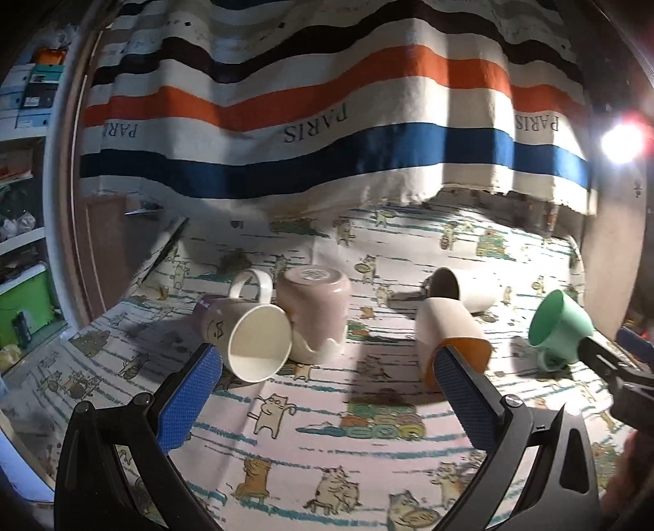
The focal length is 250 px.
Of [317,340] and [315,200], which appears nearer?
[317,340]

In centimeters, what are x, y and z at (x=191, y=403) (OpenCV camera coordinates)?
(-5.1, 5.0, 7.6)

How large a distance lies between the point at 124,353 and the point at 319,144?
1.330ft

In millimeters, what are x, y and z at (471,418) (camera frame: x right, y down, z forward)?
(52, 52, 67)

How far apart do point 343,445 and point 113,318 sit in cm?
38.8

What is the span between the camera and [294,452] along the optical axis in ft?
0.515

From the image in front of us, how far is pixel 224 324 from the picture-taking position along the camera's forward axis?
21.1cm

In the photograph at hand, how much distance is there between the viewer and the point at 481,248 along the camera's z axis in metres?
0.416

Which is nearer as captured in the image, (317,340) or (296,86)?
(317,340)

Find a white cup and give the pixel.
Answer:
[470,290]

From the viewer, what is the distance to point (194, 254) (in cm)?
44.2

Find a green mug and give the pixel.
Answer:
(560,327)

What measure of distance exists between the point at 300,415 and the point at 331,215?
33.1 centimetres

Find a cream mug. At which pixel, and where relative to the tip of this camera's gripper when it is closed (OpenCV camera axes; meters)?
(249, 331), offset (-0.081, 0.028, 0.123)

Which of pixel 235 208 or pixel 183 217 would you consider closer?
pixel 235 208

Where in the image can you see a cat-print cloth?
(327, 409)

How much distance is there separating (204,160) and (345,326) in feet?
1.116

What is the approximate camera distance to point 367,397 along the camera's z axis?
0.218 m

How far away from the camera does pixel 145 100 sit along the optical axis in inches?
14.07

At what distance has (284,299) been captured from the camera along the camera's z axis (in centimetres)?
25.1

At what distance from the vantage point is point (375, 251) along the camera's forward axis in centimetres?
43.9

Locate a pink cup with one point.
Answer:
(315, 302)
